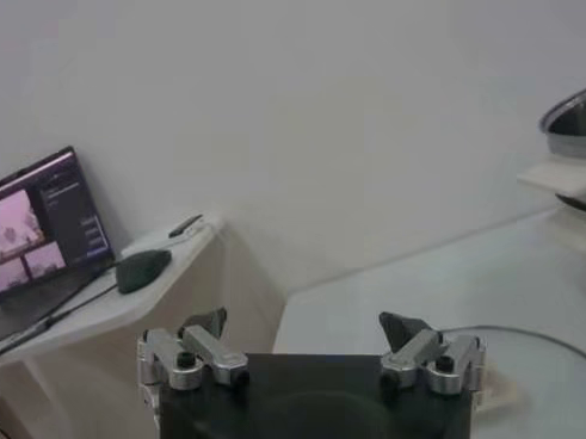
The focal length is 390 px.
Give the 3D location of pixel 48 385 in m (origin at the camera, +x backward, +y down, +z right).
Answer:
(-1.020, 0.440, -0.647)

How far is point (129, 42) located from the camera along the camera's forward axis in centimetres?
71.1

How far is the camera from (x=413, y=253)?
0.75 metres

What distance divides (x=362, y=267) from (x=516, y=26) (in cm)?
47.8

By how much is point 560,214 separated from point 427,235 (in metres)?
0.34

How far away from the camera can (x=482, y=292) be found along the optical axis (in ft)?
1.83

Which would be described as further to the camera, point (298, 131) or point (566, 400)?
point (298, 131)

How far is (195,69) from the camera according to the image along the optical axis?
0.71 metres

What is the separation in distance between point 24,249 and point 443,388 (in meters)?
0.96

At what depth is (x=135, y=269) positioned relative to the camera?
55.9 cm

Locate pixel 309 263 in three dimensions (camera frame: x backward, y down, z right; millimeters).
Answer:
(-795, 88, 33)

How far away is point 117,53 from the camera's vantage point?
0.72 metres

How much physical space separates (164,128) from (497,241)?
24.99 inches

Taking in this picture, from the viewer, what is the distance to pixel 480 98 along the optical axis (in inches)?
25.62

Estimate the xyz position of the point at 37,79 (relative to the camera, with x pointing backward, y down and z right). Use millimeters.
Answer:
(-759, -275, -501)

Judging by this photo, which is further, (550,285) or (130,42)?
(130,42)

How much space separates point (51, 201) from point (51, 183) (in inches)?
1.50

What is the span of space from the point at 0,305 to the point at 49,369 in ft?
0.85

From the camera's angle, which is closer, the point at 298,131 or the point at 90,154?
the point at 298,131

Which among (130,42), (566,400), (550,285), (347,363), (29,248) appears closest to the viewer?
(347,363)

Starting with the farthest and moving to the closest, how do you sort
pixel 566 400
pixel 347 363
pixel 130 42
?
1. pixel 130 42
2. pixel 566 400
3. pixel 347 363

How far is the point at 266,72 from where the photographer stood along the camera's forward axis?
2.269 ft

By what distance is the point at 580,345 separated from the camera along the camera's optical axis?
0.41 metres
